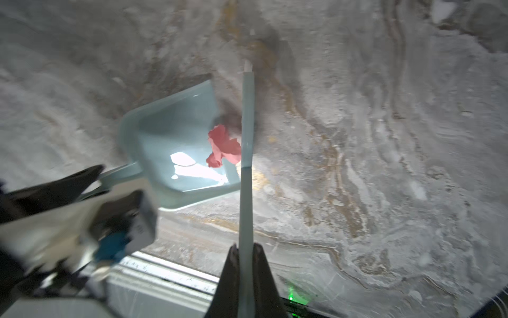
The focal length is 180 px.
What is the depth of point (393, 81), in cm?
18.4
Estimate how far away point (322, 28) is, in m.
0.17
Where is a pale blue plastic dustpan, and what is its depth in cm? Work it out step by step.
Location: (163, 131)
Edge pixels: (142, 106), (174, 209)
Size in pixels = √((174 − 142)² + (209 − 106)²) = 108 px
Real size ≈ 13.3 cm
Distance from the camera = focal length × real size ÷ size in pixels = 180 × 13.3 ÷ 108 = 22.2 cm
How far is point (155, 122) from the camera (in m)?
0.22
